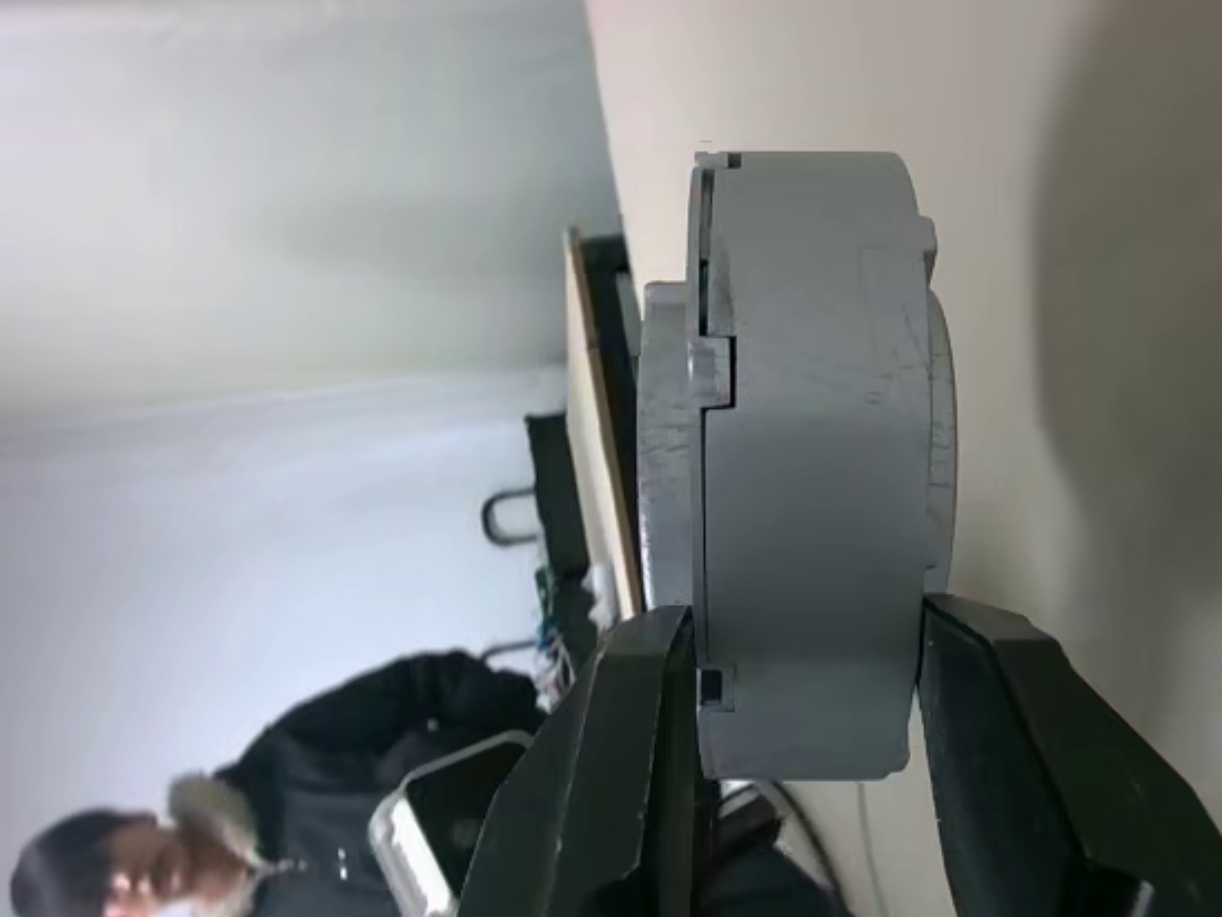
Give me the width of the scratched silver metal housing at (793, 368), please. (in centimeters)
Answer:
3.4 cm.
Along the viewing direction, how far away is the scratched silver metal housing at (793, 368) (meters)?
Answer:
0.092 m.
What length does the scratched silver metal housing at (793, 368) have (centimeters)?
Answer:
7.6 cm.
